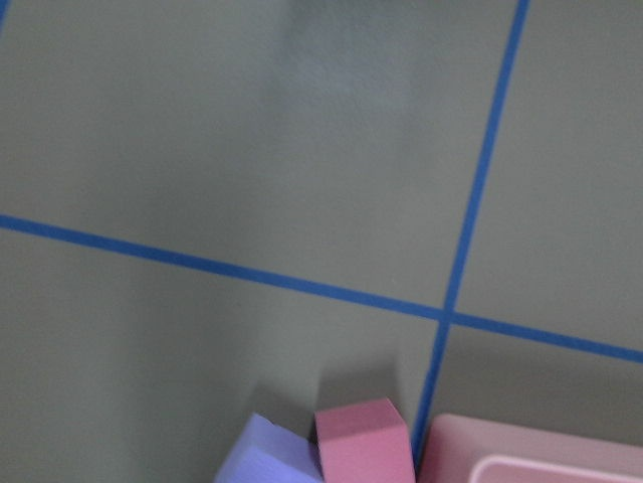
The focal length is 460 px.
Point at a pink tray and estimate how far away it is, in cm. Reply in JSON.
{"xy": [469, 450], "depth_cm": 29.8}
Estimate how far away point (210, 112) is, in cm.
36.0
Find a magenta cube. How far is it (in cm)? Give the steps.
Location: (365, 447)
Edges: (319, 451), (408, 439)
Size in pixels = √((408 − 319)² + (451 − 439)²) = 90 px
Actual size ≈ 6.0 cm
Distance = focal length × actual size / size in pixels = 460 × 6.0 / 90 = 30.7 cm
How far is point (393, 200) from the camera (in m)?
0.37
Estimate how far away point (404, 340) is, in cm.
37.1
